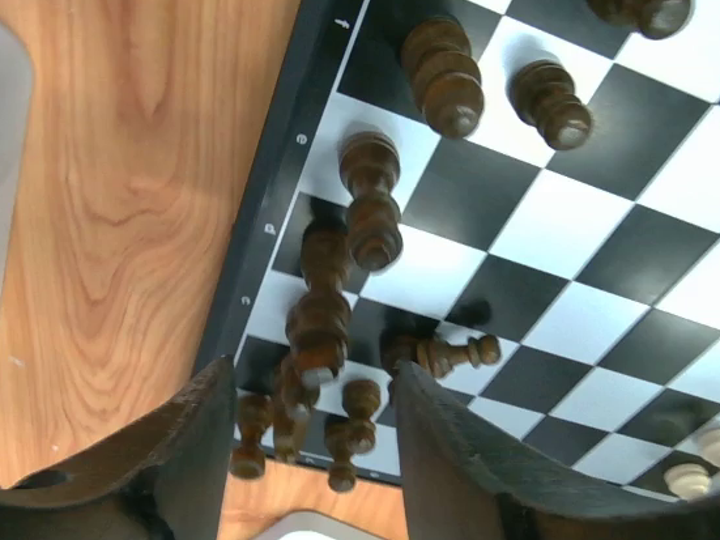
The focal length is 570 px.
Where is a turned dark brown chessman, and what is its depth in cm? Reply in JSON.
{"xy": [435, 54], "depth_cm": 12.8}
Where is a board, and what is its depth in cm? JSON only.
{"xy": [651, 251], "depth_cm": 17.8}
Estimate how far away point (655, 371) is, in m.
0.213
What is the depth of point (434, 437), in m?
0.107
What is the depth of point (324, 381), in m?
0.142
